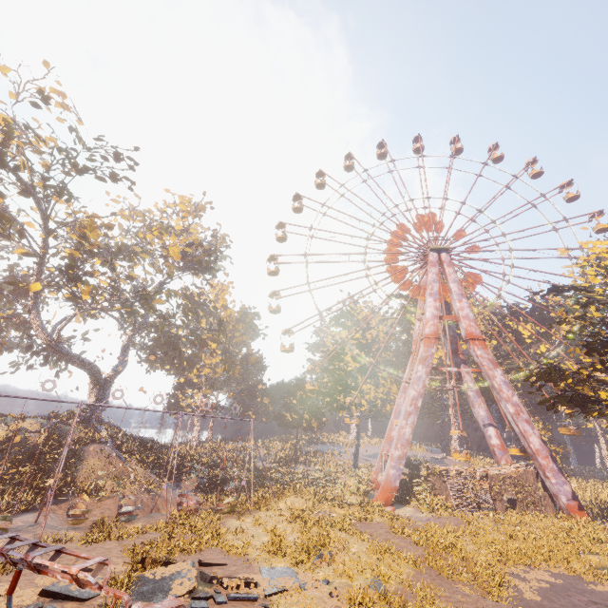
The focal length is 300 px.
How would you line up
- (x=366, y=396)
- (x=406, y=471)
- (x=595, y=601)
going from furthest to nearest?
(x=366, y=396) > (x=406, y=471) > (x=595, y=601)

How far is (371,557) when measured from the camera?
13.7 metres

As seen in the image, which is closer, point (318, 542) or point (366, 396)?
point (318, 542)

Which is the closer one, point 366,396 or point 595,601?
point 595,601

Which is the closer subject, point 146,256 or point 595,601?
point 595,601

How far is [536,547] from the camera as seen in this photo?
18.4 m

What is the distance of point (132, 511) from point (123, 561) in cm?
743

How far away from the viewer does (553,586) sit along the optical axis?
14172 millimetres

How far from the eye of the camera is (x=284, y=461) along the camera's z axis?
4438cm

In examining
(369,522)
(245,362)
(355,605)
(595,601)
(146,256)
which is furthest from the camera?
(245,362)

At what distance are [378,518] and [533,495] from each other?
1611cm

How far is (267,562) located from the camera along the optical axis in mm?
13586

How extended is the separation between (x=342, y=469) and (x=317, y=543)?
3085 cm

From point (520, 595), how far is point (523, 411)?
17973 millimetres

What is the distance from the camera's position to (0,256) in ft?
144

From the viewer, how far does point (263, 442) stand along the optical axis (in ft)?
198

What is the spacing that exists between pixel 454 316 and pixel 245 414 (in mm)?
41386

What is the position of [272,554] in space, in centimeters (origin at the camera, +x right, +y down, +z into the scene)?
(-150, 1177, 1429)

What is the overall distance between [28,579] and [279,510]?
15.1 m

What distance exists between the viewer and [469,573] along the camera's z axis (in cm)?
1405

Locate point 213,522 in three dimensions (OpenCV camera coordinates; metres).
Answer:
(-5.29, 12.72, 17.73)

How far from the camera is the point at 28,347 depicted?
29.5m

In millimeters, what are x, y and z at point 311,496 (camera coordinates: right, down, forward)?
(539, 14555, 23000)
